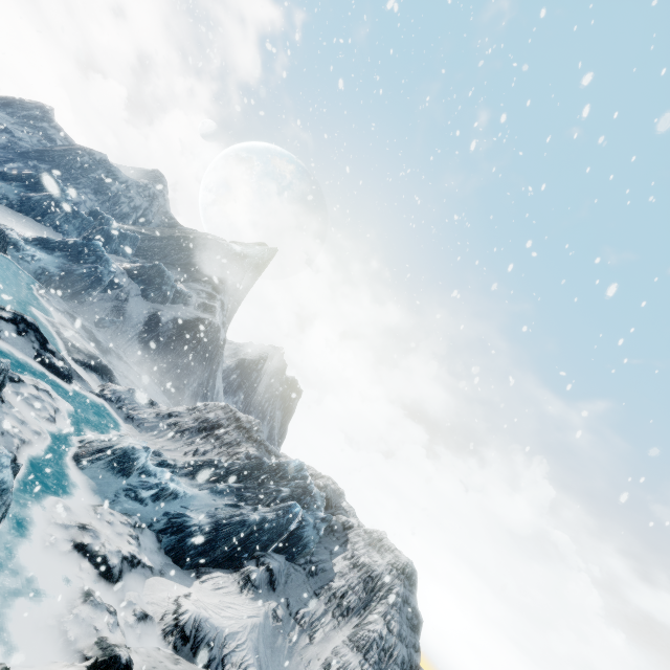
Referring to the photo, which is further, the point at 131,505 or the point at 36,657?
the point at 131,505

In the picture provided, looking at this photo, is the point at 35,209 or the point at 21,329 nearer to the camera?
the point at 21,329

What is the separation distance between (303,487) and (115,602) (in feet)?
31.3

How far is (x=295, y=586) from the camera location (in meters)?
12.4

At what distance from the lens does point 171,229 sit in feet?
212

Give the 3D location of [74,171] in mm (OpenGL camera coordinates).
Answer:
(-58145, 36619, -74875)

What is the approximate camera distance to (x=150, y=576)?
364 inches

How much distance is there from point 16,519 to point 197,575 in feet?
18.4

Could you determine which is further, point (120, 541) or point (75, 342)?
point (75, 342)

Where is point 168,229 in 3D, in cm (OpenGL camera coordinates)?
(-3193, 2012, -6406)

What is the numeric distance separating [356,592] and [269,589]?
11.1 feet

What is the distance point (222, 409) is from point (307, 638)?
14.3 m

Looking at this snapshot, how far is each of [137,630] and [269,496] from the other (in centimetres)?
798

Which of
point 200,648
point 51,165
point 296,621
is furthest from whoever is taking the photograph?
point 51,165

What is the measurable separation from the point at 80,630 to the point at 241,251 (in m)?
69.6

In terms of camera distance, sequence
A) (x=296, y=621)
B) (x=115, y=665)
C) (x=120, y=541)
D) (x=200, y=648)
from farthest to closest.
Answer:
(x=296, y=621) → (x=120, y=541) → (x=200, y=648) → (x=115, y=665)

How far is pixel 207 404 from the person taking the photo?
74.5ft

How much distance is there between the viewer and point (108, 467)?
11164mm

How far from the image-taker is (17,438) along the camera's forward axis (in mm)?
9023

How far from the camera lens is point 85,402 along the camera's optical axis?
16.5 meters

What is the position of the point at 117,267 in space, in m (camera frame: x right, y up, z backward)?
(-25.39, 7.89, -39.16)

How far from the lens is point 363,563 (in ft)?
45.5

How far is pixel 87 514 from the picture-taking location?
9.16 meters
